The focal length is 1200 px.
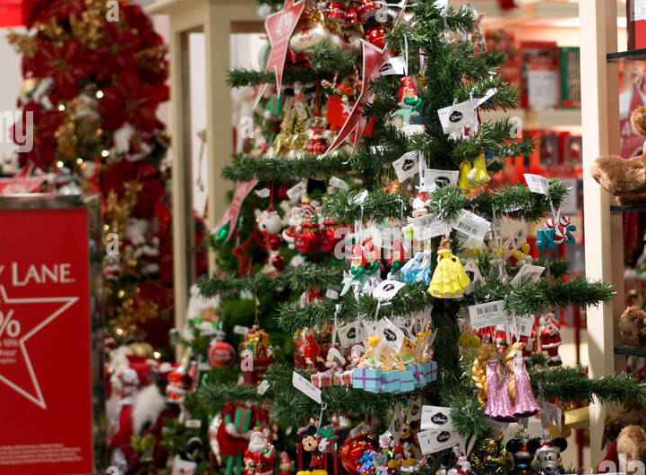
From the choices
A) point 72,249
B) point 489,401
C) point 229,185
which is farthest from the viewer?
point 229,185

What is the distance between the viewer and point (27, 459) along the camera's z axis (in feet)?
9.60

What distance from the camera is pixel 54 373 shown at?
2.96 m

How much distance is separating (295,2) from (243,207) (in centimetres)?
72

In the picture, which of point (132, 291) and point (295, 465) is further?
point (132, 291)

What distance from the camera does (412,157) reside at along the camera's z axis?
2.45m

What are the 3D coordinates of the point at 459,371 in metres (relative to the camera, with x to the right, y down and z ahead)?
(0.28, 0.28, 2.46)

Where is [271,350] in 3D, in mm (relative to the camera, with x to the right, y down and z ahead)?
(-135, 296, 3118)

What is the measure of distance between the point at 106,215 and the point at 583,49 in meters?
2.25

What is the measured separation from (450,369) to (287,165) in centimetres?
62

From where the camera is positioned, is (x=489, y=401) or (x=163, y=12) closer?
(x=489, y=401)

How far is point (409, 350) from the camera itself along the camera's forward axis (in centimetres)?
237

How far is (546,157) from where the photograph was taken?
19.1 feet

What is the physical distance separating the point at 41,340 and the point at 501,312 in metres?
1.22

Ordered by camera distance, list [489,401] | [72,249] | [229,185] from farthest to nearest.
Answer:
[229,185]
[72,249]
[489,401]

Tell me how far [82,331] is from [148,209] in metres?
1.76

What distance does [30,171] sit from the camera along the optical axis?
4622mm

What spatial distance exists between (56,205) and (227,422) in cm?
77

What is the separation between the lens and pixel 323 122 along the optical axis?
116 inches

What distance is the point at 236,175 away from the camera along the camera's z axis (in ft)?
9.07

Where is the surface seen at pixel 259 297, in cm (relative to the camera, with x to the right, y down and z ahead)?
(-16, 15, 301)

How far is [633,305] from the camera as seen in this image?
3061 mm

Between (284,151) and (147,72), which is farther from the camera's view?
(147,72)
